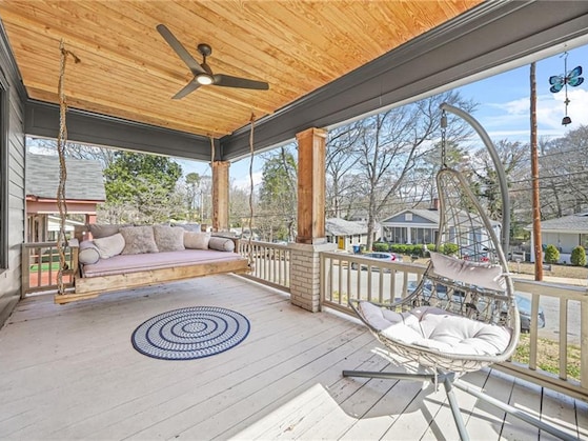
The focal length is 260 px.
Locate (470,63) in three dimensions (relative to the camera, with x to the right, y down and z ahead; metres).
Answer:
(1.39, -1.25, 2.20)

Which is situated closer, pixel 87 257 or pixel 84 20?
pixel 84 20

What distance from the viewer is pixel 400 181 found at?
6.43 meters

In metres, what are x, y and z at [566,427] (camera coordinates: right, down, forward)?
(1.56, 1.20, 1.63)

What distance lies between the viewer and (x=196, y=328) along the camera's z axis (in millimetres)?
2747

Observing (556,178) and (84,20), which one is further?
(556,178)

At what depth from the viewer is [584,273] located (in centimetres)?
205

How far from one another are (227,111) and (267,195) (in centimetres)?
541

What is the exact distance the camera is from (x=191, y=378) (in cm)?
194

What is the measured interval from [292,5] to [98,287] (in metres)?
3.06

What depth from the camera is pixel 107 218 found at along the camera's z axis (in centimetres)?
708

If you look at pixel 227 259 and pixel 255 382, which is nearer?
pixel 255 382

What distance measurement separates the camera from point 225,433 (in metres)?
1.47

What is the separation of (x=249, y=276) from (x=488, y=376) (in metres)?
3.59

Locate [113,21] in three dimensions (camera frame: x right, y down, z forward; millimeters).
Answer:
(-1524, -1666, 2123)

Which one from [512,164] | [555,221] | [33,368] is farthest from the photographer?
[512,164]

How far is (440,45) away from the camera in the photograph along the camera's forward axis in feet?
7.71

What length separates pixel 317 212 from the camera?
3.49 m

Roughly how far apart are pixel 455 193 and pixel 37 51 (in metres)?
4.24

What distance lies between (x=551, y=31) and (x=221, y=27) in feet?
7.81

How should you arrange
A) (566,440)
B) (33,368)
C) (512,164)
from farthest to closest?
(512,164), (33,368), (566,440)

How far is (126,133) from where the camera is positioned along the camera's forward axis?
4411 millimetres

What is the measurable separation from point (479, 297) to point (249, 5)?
2.80m
